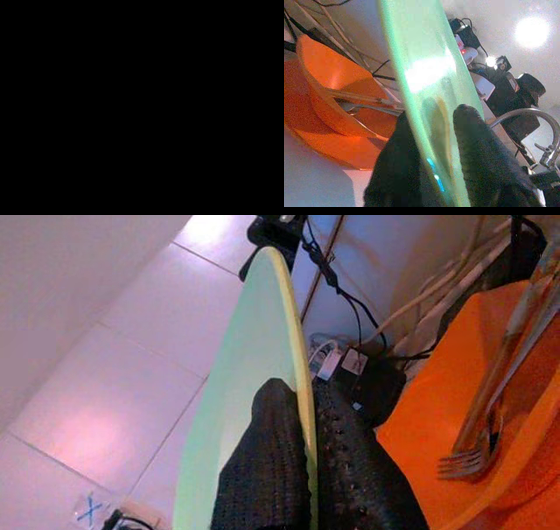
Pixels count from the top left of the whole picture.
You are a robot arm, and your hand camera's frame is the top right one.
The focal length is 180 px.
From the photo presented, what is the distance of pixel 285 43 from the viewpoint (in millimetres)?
280

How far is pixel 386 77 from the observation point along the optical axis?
1.425ft

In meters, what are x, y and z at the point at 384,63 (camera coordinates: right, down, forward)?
(-0.101, -0.111, 0.458)

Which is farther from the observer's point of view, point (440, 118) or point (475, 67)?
point (475, 67)

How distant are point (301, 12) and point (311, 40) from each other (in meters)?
0.217

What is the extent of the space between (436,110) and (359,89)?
0.262 m

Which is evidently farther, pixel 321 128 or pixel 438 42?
pixel 321 128

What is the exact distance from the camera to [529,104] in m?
0.712

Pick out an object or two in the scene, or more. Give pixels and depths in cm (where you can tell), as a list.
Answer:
- orange plastic bowl (335, 87): 28.5 cm
- curved metal tap (533, 111)
- orange plate (314, 138): 19.4 cm

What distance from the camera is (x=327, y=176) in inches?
7.11

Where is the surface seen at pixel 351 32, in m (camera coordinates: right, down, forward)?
(-0.173, -0.176, 0.418)

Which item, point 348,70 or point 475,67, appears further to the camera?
point 475,67

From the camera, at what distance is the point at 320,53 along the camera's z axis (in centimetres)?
24.4

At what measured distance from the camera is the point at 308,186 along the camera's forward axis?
0.158 metres

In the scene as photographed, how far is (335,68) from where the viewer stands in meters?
0.282

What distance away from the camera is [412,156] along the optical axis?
63 mm

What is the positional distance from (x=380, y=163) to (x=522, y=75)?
2.722ft
